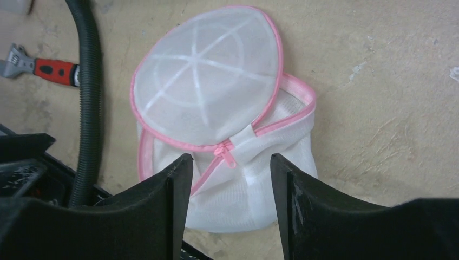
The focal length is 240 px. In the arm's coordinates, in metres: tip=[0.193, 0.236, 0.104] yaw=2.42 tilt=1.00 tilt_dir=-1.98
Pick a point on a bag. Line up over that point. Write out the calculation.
Bag: at (223, 109)
Going straight down, the gripper lands at: (260, 154)
Gap right in the image ≈ -0.029 m
Gap up in the image ≈ 0.038 m
Image right, in the arm's axes = (cos(yaw), sin(yaw)) = (cos(2.42), sin(2.42)) = (-0.751, 0.661)
Image up, in the arm's axes = (-sin(yaw), cos(yaw)) = (-0.661, -0.751)
Move = gap right × image right + gap up × image up = -0.029 × (-0.751, 0.661) + 0.038 × (-0.661, -0.751) = (-0.003, -0.048) m
Target = tip + move = (0.193, 0.236) + (-0.003, -0.048) = (0.190, 0.188) m
Distance to move = √((-0.003)² + (-0.048)²) = 0.048 m
Lined up before moving (within 0.02 m)? 0.048 ≥ 0.02, so no
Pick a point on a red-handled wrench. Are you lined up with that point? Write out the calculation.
Red-handled wrench: at (59, 71)
Going straight down, the gripper lands at: (260, 154)
Gap right in the image ≈ -0.321 m
Gap up in the image ≈ 0.118 m
Image right, in the arm's axes = (cos(yaw), sin(yaw)) = (cos(2.42), sin(2.42)) = (-0.751, 0.661)
Image up, in the arm's axes = (-sin(yaw), cos(yaw)) = (-0.661, -0.751)
Move = gap right × image right + gap up × image up = -0.321 × (-0.751, 0.661) + 0.118 × (-0.661, -0.751) = (0.163, -0.301) m
Target = tip + move = (0.193, 0.236) + (0.163, -0.301) = (0.356, -0.065) m
Distance to move = √(0.163² + (-0.301)²) = 0.342 m
Lined up (within 0.02 m)? 0.342 ≥ 0.02, so no
